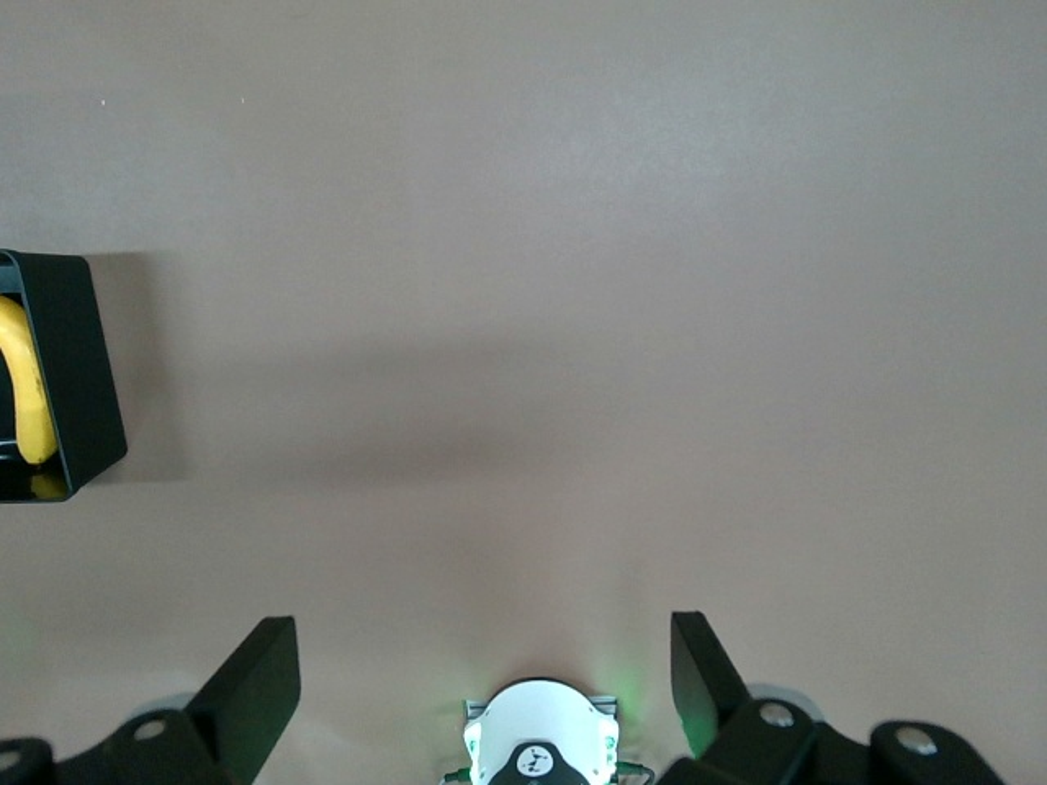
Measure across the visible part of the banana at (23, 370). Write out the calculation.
Actual size: about 16.5 cm
Edges: (11, 299), (40, 464)
Apparent size = sqrt((40 - 11)^2 + (464 - 299)^2) = 168 px
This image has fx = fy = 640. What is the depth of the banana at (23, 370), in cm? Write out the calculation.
Distance from the camera = focal length * actual size / apparent size = 640 * 16.5 / 168 = 62.9 cm
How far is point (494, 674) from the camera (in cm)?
76.5
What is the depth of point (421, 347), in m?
0.664
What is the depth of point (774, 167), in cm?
60.2
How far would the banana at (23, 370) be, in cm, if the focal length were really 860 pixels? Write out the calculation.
Distance from the camera = focal length * actual size / apparent size = 860 * 16.5 / 168 = 84.5 cm
